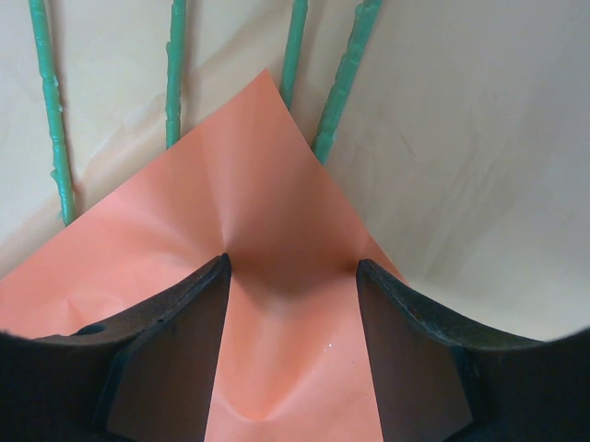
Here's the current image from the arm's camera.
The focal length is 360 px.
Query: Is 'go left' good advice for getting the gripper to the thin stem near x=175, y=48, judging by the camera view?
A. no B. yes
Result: B. yes
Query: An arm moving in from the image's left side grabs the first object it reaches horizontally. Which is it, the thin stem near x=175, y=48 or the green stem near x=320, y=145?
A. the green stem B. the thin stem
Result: B. the thin stem
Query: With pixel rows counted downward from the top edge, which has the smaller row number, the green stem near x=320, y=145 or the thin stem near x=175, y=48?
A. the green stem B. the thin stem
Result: B. the thin stem
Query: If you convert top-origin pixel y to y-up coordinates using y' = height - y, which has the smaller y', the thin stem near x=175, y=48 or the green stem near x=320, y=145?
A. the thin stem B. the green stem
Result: B. the green stem
